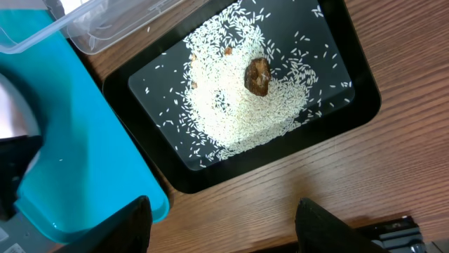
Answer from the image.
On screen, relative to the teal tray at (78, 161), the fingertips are lower.
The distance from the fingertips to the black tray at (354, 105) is 0.240 m.
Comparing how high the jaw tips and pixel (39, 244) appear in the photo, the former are higher.
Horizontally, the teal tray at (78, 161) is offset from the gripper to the left.
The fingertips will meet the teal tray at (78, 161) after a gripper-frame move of 0.242 m left, 0.140 m down and 0.244 m forward.
